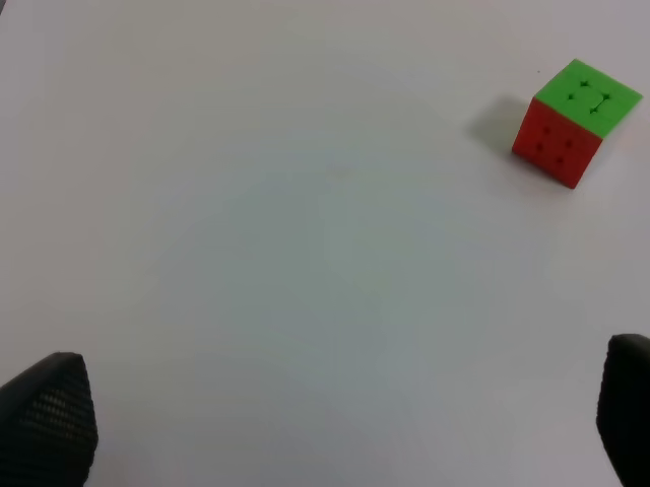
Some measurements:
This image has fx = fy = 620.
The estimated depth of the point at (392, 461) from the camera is 34.1 centimetres.
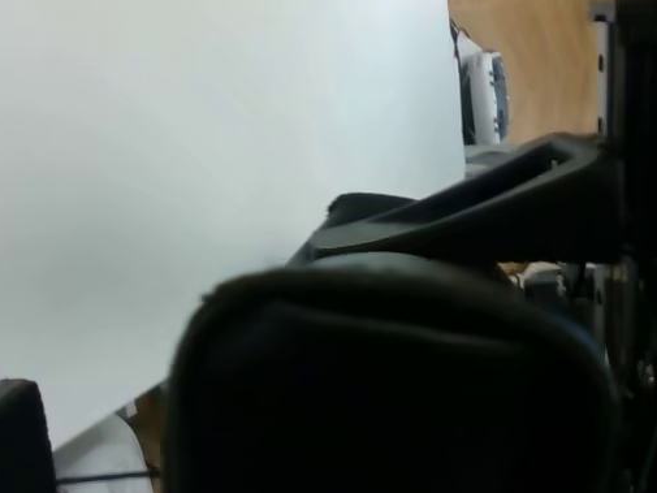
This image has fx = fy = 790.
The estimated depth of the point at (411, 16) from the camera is 69.0 centimetres.
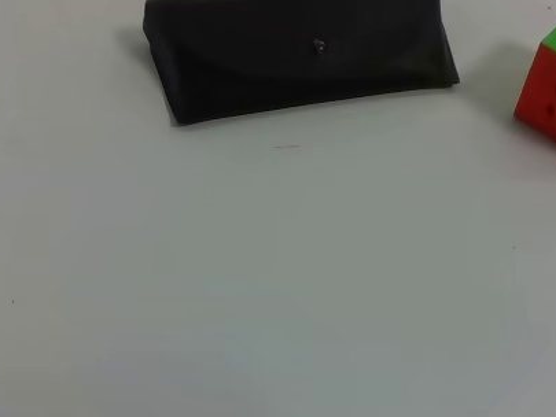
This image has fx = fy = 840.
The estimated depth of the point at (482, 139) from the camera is 45.4 centimetres.
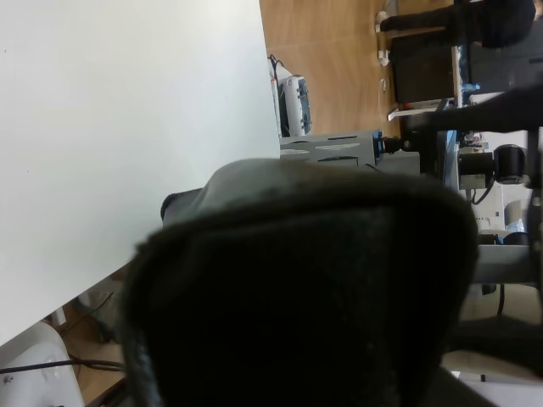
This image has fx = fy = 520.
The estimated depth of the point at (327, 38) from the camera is 298.6 centimetres.
